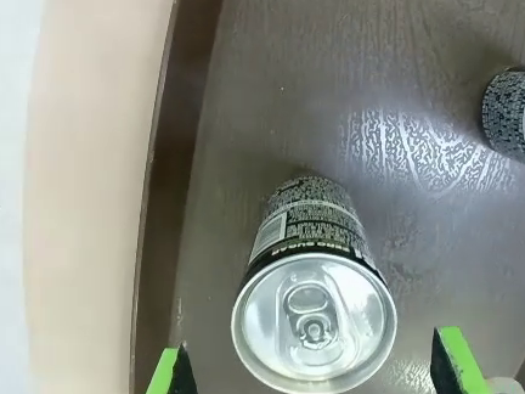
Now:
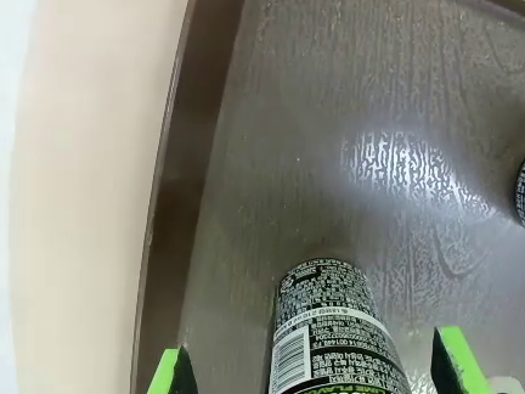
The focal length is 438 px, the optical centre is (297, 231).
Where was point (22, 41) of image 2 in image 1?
[40, 0]
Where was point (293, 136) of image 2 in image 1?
[277, 69]
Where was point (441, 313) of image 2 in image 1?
[420, 233]
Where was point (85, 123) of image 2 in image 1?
[96, 66]
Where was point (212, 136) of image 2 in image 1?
[206, 71]
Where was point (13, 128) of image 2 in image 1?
[31, 75]
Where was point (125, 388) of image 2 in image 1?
[128, 318]
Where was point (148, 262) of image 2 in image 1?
[150, 180]
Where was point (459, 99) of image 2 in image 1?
[424, 33]
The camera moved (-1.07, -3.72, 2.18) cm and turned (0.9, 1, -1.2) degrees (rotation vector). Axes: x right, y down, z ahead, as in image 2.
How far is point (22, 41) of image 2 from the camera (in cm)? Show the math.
Match in image 1: (40, 0)
Lens distortion: too large to triangulate
Depth ≈ 17.5 cm
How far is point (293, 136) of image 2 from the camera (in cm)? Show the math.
Match in image 1: (277, 69)
Lens distortion: too large to triangulate
Depth ≈ 19.3 cm
